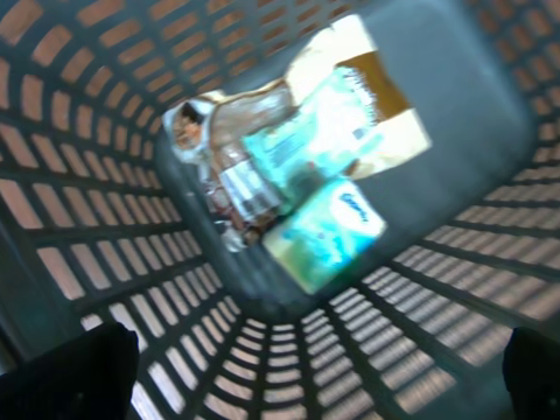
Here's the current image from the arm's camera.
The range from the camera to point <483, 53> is 14.9 inches.
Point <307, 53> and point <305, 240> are 7.6 inches apart.
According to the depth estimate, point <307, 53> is 14.0 inches from the camera.
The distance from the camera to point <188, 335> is 9.4 inches.
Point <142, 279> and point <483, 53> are 15.3 inches apart.
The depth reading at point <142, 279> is 9.2 inches.
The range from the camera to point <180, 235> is 13.1 inches.
